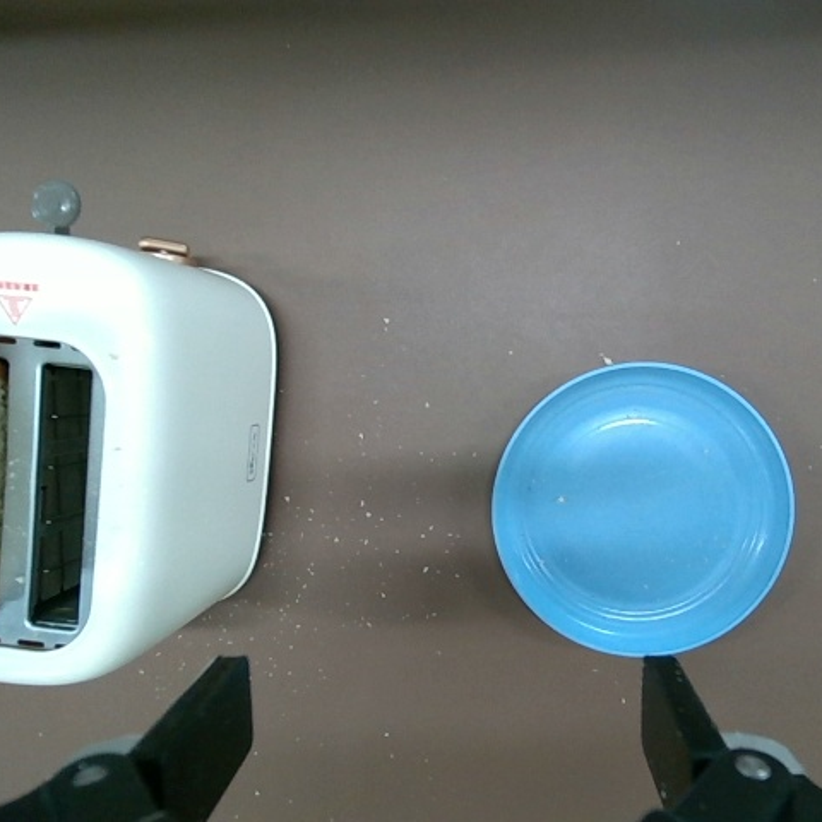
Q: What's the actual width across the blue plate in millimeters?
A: 199 mm.
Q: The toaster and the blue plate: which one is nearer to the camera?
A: The toaster.
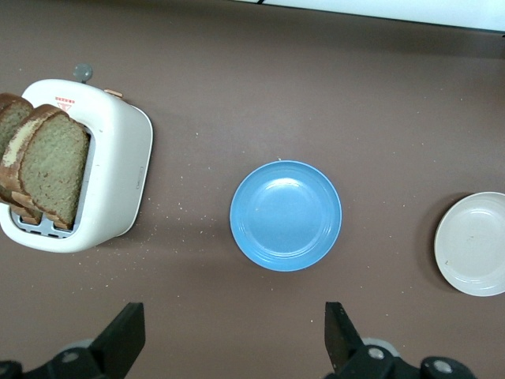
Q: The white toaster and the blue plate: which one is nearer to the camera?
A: The white toaster.
